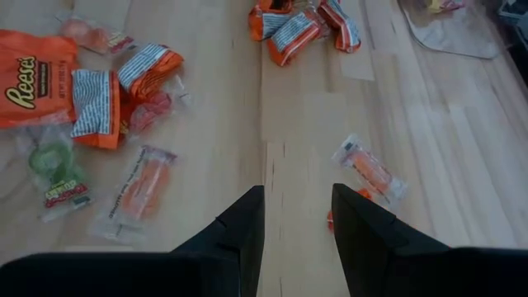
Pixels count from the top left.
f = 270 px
forward reach from the jaw tips to the orange packet located at (37, 58) - 125mm
the orange packet located at (37, 58) horizontal offset from tool tip - 191mm to the left
Own-frame vertical TCP shift toward the orange packet located at (37, 58) - up
